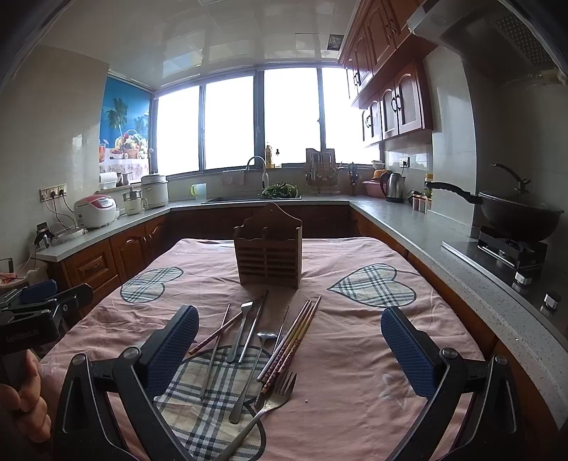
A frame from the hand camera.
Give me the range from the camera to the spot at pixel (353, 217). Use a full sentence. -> From where the picture was taken, the spot at pixel (353, 217) is about 140.2 cm away.
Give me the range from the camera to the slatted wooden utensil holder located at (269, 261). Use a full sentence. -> From where the picture was taken, the slatted wooden utensil holder located at (269, 261) is about 48.3 cm away.
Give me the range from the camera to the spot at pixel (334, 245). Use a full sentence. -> From where the picture was taken, the spot at pixel (334, 245) is about 75.1 cm away.
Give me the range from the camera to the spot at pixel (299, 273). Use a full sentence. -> From where the picture was taken, the spot at pixel (299, 273) is about 49.7 cm away.
